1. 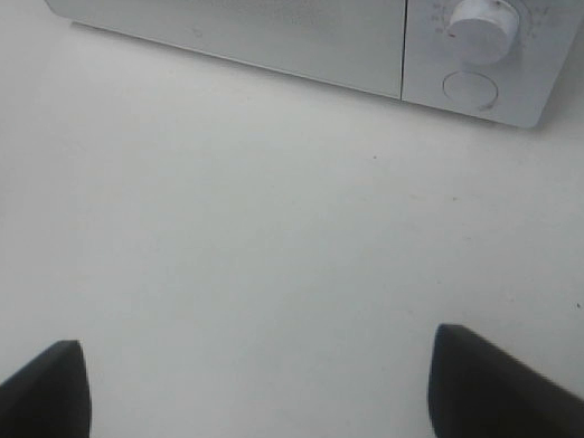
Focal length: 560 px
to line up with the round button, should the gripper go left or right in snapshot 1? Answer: Right
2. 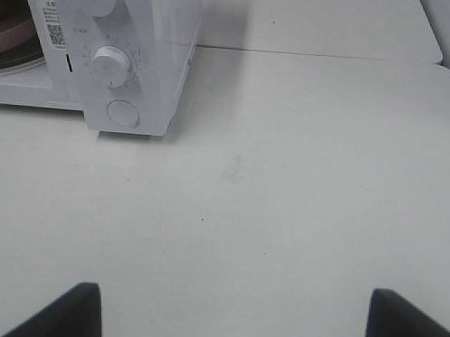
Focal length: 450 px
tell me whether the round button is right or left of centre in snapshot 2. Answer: Left
